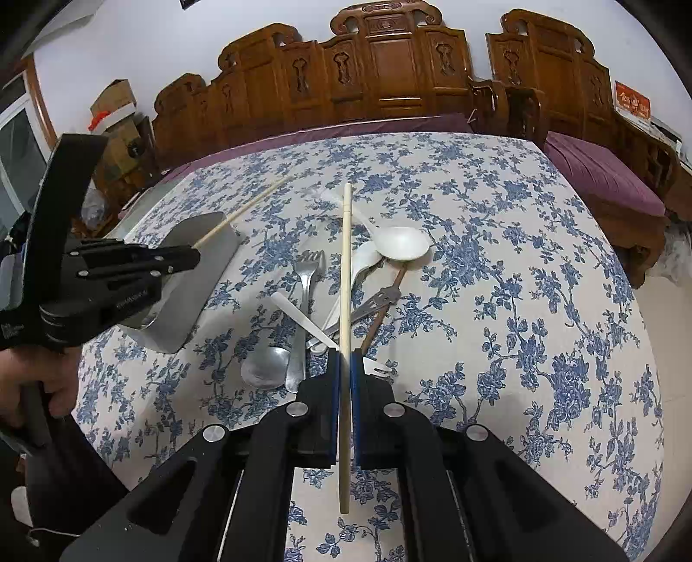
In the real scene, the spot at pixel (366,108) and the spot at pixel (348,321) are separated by 49.9 inches, point to point.
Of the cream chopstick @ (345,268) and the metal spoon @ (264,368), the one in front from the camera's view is the cream chopstick.
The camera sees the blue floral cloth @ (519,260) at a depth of 9.9 inches.
